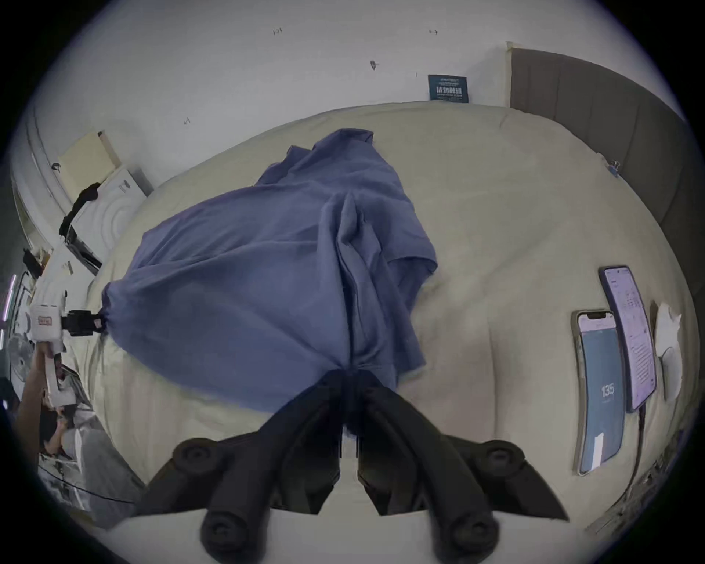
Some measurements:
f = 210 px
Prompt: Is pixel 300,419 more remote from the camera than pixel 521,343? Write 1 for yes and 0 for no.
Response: 0

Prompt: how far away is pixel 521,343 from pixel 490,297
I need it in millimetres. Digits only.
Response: 45

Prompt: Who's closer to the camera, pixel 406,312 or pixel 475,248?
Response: pixel 406,312

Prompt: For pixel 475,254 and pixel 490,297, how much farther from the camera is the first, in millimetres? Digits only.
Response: 21

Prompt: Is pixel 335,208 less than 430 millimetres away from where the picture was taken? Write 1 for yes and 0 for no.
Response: 1

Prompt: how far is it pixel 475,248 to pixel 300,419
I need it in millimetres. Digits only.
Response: 183

